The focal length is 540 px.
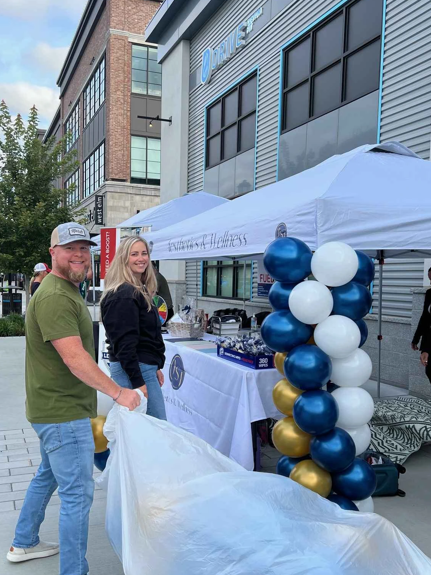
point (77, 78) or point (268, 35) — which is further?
point (77, 78)

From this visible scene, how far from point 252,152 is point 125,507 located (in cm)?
1168

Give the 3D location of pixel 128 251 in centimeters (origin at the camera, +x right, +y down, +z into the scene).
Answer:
(-57, -24, 355)

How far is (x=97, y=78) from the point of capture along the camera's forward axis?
108 ft

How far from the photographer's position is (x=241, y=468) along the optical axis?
8.80 feet

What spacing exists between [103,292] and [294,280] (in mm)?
1260

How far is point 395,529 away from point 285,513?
1.82ft

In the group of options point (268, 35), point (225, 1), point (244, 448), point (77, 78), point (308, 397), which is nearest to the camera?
point (308, 397)

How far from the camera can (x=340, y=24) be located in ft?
32.5

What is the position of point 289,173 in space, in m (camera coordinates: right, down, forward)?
(1.54, -2.36, 11.42)

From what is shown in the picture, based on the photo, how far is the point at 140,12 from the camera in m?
29.3

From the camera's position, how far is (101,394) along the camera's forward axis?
6.81 metres

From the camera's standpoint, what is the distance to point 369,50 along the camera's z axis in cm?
920

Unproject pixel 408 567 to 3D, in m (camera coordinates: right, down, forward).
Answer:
(0.82, 1.19, 2.27)

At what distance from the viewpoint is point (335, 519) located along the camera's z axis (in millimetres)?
2403

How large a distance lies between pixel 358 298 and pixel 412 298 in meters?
4.96

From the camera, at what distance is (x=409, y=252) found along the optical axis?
20.3 feet

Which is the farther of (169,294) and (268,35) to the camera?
(268,35)

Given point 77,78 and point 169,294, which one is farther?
point 77,78

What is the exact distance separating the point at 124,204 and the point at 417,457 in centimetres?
2644

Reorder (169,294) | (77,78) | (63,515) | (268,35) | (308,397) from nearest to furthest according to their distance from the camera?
(63,515)
(308,397)
(169,294)
(268,35)
(77,78)

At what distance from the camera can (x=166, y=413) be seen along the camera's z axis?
557 centimetres

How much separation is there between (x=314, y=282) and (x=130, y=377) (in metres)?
1.28
